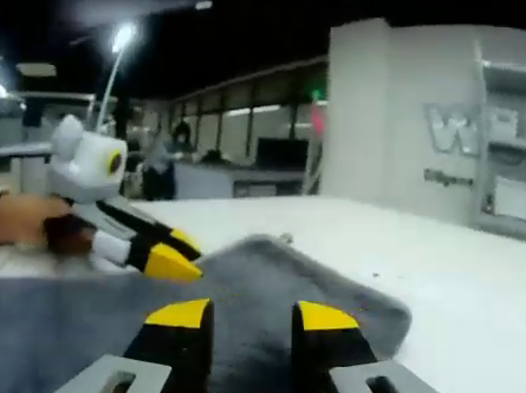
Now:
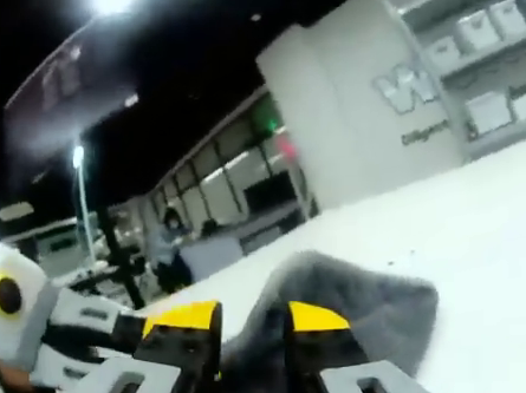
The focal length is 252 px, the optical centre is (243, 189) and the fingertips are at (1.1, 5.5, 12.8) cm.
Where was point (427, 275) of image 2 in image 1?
[406, 301]
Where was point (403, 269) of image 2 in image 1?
[386, 287]
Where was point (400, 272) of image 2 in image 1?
[382, 288]
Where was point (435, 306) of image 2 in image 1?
[406, 332]
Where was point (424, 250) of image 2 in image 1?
[412, 279]
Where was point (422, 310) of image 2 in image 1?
[394, 331]
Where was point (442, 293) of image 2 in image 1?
[414, 324]
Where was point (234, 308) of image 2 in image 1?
[205, 241]
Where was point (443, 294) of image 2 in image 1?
[414, 326]
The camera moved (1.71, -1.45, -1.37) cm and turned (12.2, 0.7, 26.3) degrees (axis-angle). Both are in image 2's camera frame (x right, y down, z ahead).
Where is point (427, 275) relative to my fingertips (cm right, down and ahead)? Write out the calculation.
Same point in image 1: (406, 301)
Lens distortion: large, but it has little effect on this depth
Corrected for the turn = (406, 301) rotated by (-12.2, -0.7, -26.3) degrees = (464, 274)
Disparity in x = 464 - 427 = 37 px
Pixels from centre = 464 - 243 = 221 px
Depth = (focal length * move right - pixels from centre * move ahead) / disparity = (252 * 1.71 - 221 * (-1.37)) / 37 = (430.92 - (-302.77)) / 37 = 733.69 / 37 = 19.8 cm
Right of the camera ~ 19.0 cm
Down from the camera ~ 8.9 cm
Offset = (right, down, depth) - fingertips = (19.0, 8.9, 19.8) - (1.1, 5.5, 12.8) = (17.9, 3.4, 7.0) cm
Is that point where the fingertips would close? no
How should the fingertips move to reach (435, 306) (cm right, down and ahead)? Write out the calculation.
Same point in image 1: (406, 332)
Lens distortion: too large to triangulate
Depth by eye ~ 14.3 cm
Right of the camera ~ 15.6 cm
Down from the camera ~ 9.5 cm
Offset = (right, down, depth) - fingertips = (15.6, 9.5, 14.3) - (1.1, 5.5, 12.8) = (14.5, 4.0, 1.5) cm
Is that point where the fingertips would close? no
